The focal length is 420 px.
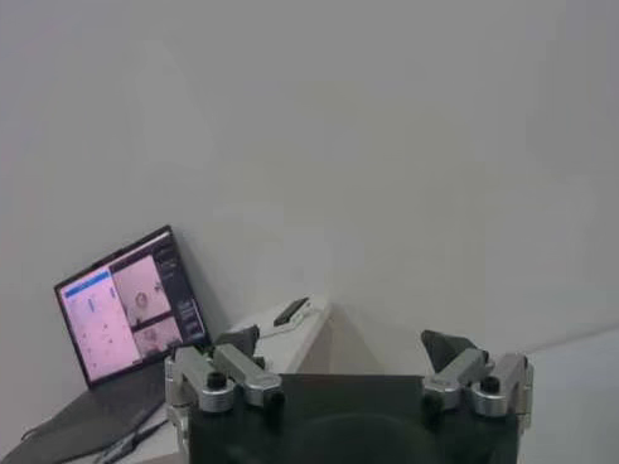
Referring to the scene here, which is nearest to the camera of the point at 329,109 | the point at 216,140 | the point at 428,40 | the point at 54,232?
the point at 428,40

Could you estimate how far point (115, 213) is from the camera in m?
0.900

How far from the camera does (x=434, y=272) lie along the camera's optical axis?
2.251ft

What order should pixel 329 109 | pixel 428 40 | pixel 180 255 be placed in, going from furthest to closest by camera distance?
1. pixel 180 255
2. pixel 329 109
3. pixel 428 40

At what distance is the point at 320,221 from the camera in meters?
0.739

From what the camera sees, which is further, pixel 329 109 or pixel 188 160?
pixel 188 160

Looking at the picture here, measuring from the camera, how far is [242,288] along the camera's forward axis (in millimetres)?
824

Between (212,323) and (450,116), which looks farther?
(212,323)

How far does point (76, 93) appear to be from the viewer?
877 millimetres

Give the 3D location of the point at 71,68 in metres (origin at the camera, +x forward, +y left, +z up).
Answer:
(0.870, 0.488, 0.334)

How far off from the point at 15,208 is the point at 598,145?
1182 mm

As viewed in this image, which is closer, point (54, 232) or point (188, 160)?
point (188, 160)

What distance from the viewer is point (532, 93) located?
589mm

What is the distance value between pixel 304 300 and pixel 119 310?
439mm

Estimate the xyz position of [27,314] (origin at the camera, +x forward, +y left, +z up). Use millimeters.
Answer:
(1056, 707, -207)

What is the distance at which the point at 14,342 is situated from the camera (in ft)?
3.577

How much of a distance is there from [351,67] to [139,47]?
42.2 centimetres

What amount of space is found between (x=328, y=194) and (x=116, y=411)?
1.686 ft

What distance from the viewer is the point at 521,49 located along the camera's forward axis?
0.584m

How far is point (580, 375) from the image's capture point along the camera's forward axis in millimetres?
549

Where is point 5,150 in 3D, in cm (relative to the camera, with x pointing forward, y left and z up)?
(97.3, 69.5, 18.6)

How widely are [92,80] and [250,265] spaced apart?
49.5cm

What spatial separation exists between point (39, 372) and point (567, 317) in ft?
3.961
